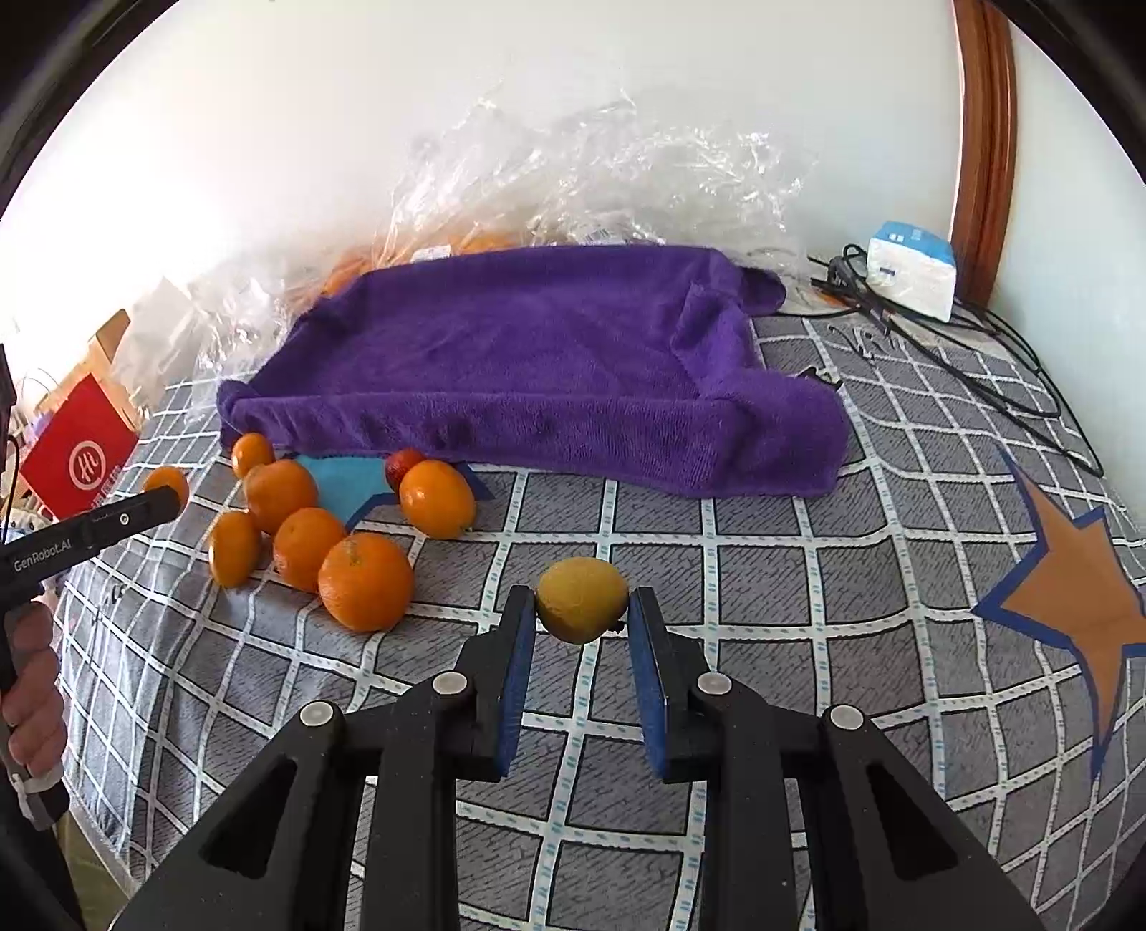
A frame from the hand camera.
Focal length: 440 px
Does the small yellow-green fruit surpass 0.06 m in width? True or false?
False
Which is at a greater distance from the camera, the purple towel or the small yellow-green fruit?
purple towel
